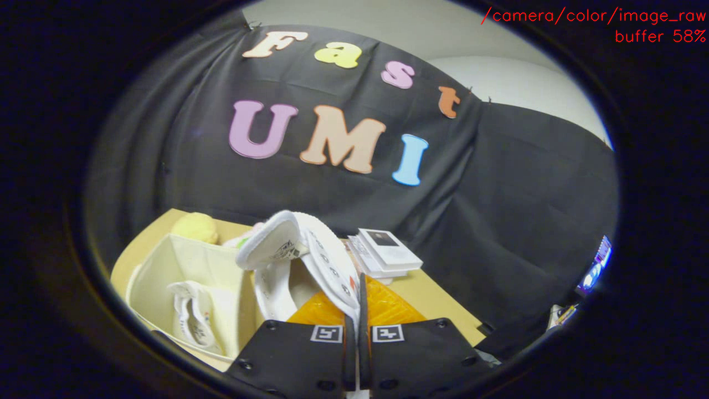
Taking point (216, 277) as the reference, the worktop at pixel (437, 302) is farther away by 23.6 cm.
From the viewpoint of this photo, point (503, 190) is 81.2 cm away.
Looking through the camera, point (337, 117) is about 78.8 cm away.
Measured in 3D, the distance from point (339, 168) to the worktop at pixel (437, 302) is 81.8 cm.
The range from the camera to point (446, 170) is 103.5 cm.
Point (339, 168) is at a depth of 89.8 cm.
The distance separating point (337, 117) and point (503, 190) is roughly 103.3 cm.
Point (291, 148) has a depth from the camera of 79.1 cm.
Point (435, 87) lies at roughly 83.0 cm from the camera.
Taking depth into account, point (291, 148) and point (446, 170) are 91.3 cm apart.
